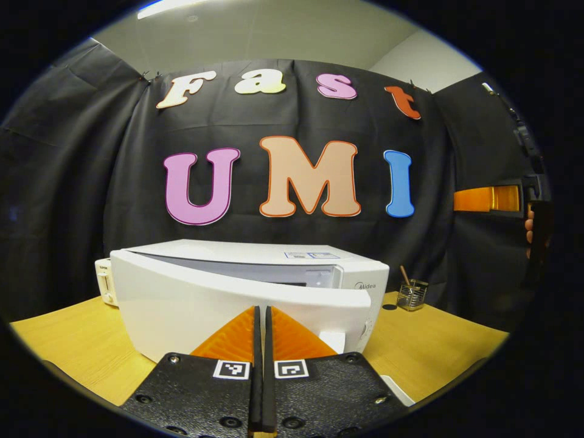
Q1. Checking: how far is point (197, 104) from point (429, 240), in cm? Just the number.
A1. 118.4

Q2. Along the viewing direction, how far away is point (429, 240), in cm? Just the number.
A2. 68.4

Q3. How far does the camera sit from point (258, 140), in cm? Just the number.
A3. 59.6

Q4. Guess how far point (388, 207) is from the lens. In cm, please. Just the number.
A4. 64.1

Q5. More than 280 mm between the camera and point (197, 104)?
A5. Yes.

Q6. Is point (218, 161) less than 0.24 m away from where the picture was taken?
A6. No.

